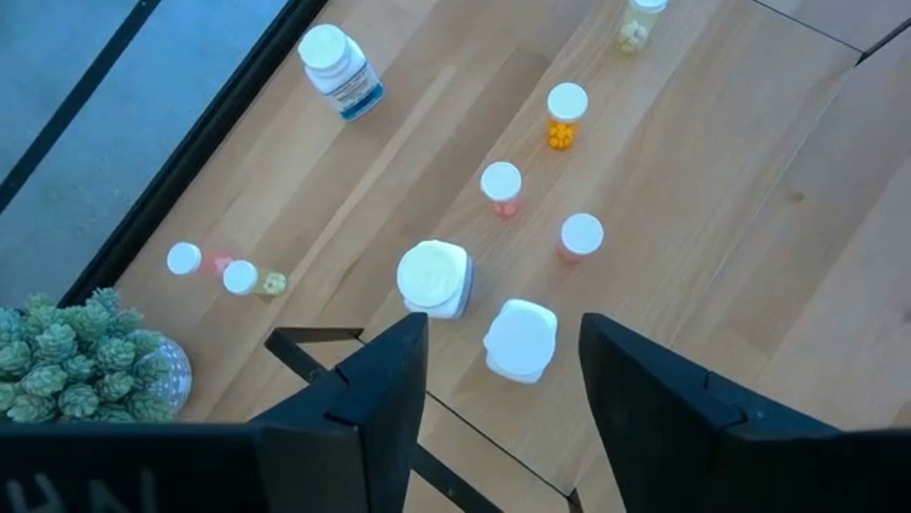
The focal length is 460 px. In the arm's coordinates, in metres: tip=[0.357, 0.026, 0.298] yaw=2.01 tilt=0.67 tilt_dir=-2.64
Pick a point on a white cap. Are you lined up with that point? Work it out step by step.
White cap: pixel (567, 99)
Where the gripper would land if it went straight down: (490, 389)
Offset right in the image ~ 0.055 m
Offset up in the image ~ 0.184 m
Image right, in the arm's axes = (cos(yaw), sin(yaw)) = (cos(2.01), sin(2.01)) = (-0.425, 0.905)
Image up, in the arm's axes = (-sin(yaw), cos(yaw)) = (-0.905, -0.425)
Move = offset right * image right + offset up * image up = 0.055 * (-0.425, 0.905) + 0.184 * (-0.905, -0.425) = (-0.190, -0.028) m
New position = tip + move = (0.357, 0.026) + (-0.190, -0.028) = (0.167, -0.002) m
Length of the move = sqrt((-0.190)**2 + (-0.028)**2) = 0.192 m
Lined up (within 0.02 m)? 0.192 >= 0.02, so no
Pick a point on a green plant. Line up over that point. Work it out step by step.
Green plant: pixel (80, 365)
Where the gripper would land if it went straight down: (490, 389)
Offset right in the image ~ -0.287 m
Offset up in the image ~ 0.014 m
Image right, in the arm's axes = (cos(yaw), sin(yaw)) = (cos(2.01), sin(2.01)) = (-0.425, 0.905)
Image up, in the arm's axes = (-sin(yaw), cos(yaw)) = (-0.905, -0.425)
Move = offset right * image right + offset up * image up = -0.287 * (-0.425, 0.905) + 0.014 * (-0.905, -0.425) = (0.109, -0.266) m
New position = tip + move = (0.357, 0.026) + (0.109, -0.266) = (0.466, -0.240) m
Length of the move = sqrt(0.109**2 + (-0.266)**2) = 0.287 m
Lined up before the move (within 0.02 m)? 0.287 >= 0.02, so no
